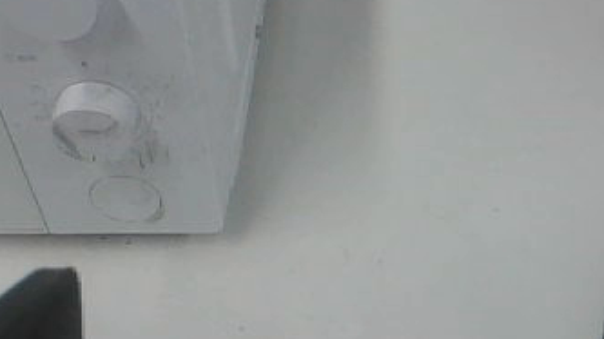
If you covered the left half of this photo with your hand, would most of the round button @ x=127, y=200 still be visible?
No
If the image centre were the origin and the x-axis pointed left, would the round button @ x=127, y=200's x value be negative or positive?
Positive
